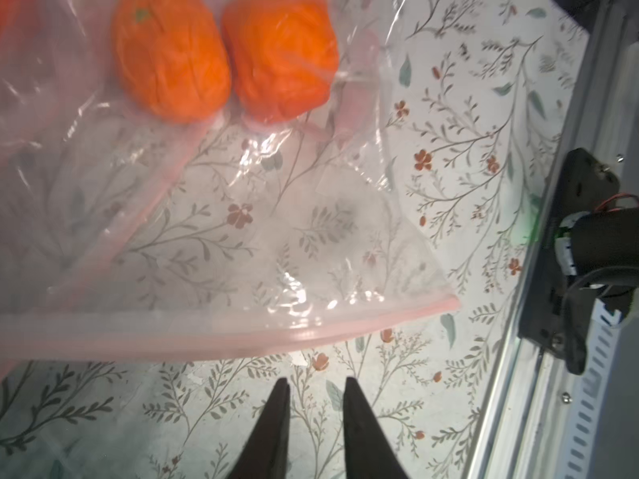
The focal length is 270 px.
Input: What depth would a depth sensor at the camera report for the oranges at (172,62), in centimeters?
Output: The camera is 13.5 centimeters from the oranges at (172,62).
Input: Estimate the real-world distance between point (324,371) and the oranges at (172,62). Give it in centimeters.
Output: It comes to 20.2 centimeters.
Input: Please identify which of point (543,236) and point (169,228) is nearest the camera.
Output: Point (169,228), I think.
